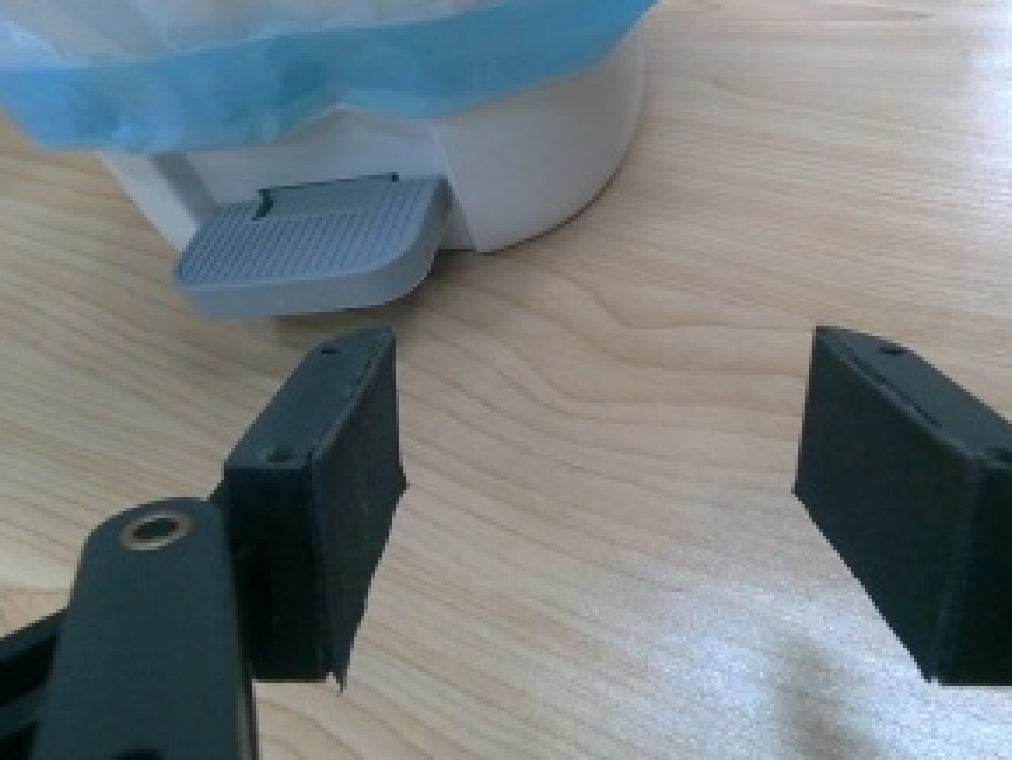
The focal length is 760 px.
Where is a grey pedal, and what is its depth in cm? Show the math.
Position in the image: (320, 246)
Edges: (181, 262), (438, 234)
Size in the image = √((438 − 181)² + (262 − 234)²) = 259 px
Actual size ≈ 6.6 cm
Depth = focal length × actual size ÷ size in the image = 760 × 6.6 ÷ 259 = 19.4 cm
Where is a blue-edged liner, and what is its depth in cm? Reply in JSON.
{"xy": [229, 96], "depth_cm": 16.3}
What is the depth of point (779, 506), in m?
0.15
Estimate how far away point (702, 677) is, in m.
0.13
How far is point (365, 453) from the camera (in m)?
0.09
